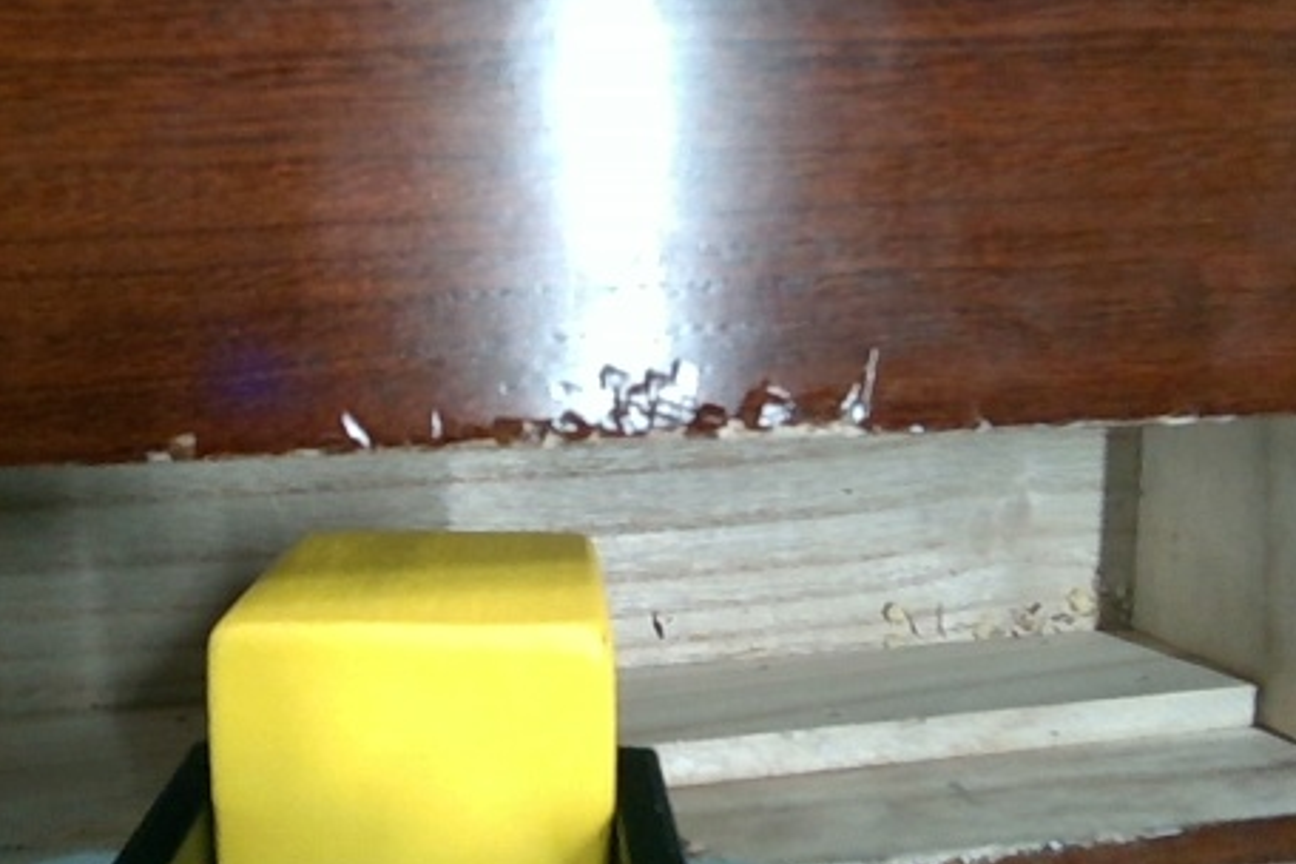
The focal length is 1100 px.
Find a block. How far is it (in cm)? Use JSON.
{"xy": [413, 760], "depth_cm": 13.3}
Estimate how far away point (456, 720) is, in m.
0.133
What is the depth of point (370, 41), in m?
0.136
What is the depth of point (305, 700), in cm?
13.2
